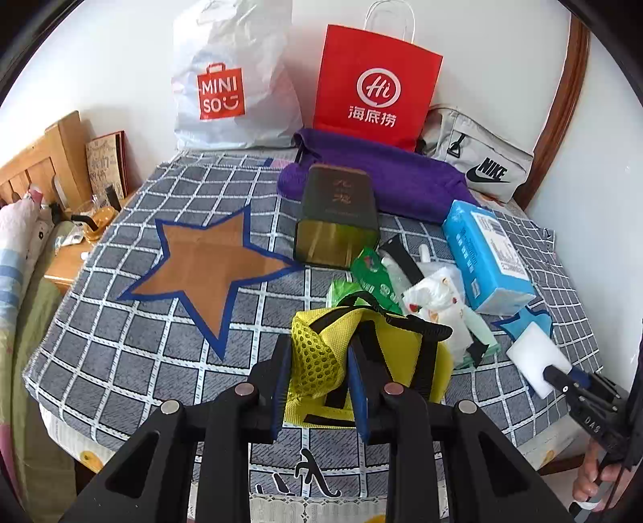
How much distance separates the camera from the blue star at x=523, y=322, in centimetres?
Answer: 25.3 cm or so.
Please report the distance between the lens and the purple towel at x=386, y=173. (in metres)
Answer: Estimated at 0.421 m.
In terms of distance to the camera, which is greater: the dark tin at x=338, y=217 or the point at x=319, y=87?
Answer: The point at x=319, y=87 is the more distant one.
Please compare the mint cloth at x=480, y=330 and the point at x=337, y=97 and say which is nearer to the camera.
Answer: the mint cloth at x=480, y=330
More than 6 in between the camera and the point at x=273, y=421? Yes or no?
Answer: no
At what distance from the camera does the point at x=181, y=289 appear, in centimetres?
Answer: It's 21.7 cm away.
